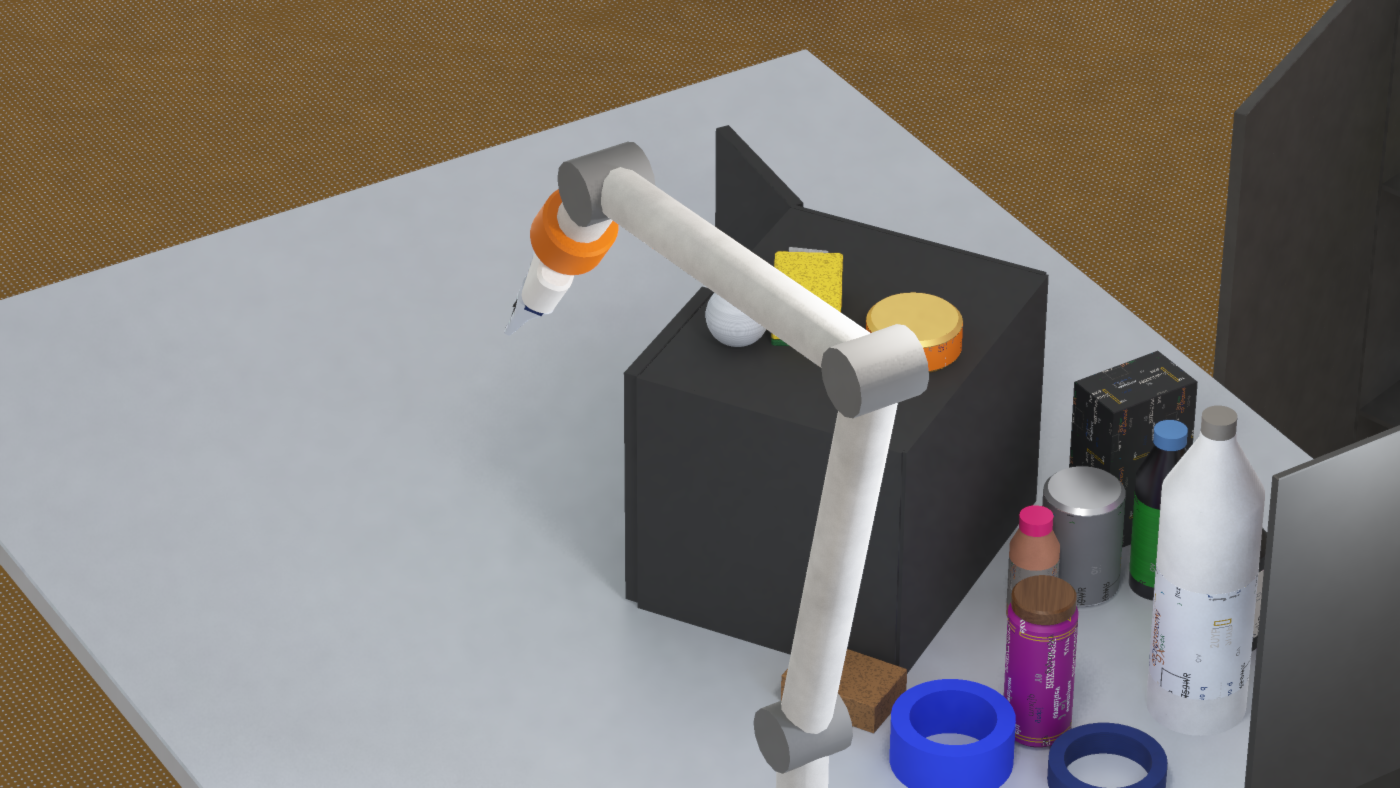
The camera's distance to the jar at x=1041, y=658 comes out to 4.00 metres.
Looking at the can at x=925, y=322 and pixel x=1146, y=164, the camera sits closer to the can at x=925, y=322.
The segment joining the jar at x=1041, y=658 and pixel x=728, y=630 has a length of 0.33 metres.
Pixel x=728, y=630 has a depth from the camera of 4.19 metres.
